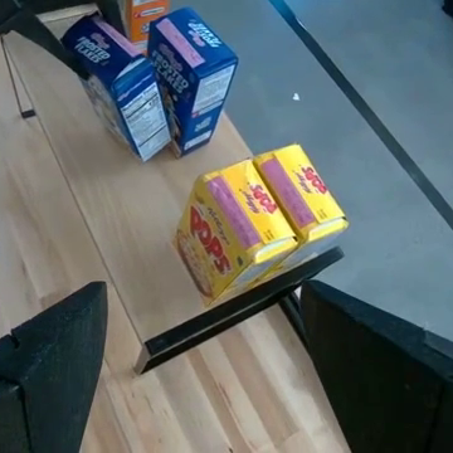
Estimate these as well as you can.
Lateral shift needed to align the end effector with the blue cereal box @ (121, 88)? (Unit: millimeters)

48 millimeters left to line up with the blue cereal box @ (121, 88).

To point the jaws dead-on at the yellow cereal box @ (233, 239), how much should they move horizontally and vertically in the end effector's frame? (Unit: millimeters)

To center the yellow cereal box @ (233, 239) on the tool axis, the gripper moves 32 millimeters right and 51 millimeters down.

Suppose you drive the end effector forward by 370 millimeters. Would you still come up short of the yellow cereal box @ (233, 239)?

no

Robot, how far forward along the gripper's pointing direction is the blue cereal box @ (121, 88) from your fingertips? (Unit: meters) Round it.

The blue cereal box @ (121, 88) is 0.23 meters ahead.

